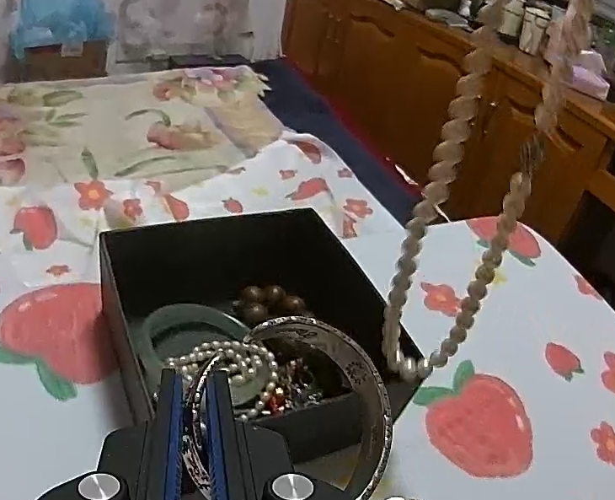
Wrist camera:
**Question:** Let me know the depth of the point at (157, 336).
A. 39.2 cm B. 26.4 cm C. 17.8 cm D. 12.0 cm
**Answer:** B

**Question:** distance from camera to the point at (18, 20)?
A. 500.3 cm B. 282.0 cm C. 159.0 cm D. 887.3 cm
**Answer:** C

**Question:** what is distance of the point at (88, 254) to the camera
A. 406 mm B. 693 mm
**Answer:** B

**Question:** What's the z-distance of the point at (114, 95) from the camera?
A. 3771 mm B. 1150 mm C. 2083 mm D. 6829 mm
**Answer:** B

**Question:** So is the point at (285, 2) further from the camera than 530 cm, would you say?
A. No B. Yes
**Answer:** A

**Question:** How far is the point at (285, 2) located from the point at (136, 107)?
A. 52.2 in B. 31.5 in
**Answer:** A

